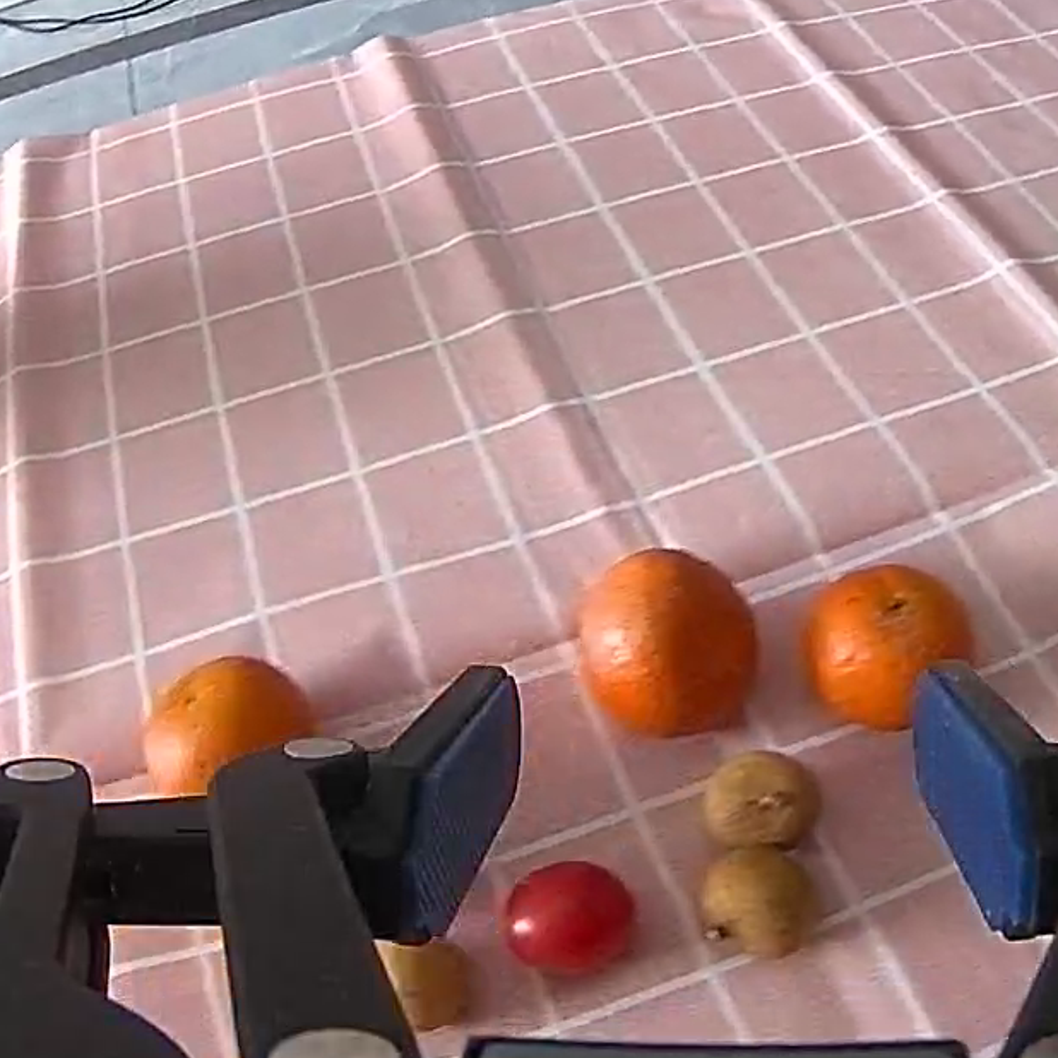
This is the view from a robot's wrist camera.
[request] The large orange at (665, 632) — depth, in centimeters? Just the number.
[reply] 30.1
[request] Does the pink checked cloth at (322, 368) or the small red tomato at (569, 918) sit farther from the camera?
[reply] pink checked cloth
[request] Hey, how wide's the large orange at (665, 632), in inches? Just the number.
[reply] 1.7
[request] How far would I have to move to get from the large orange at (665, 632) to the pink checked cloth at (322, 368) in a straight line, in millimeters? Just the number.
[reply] 179
